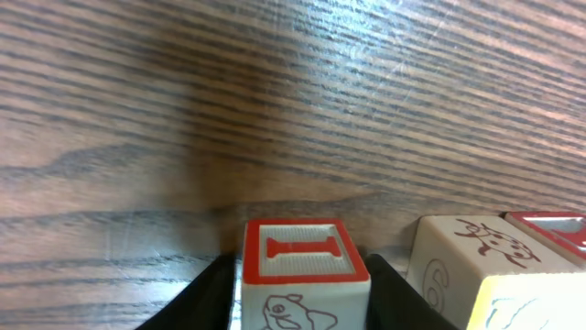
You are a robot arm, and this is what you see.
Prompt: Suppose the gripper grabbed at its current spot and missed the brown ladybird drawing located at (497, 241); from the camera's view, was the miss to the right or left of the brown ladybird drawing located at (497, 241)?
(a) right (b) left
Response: b

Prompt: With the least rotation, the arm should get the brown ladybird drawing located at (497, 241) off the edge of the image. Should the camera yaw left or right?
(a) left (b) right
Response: a

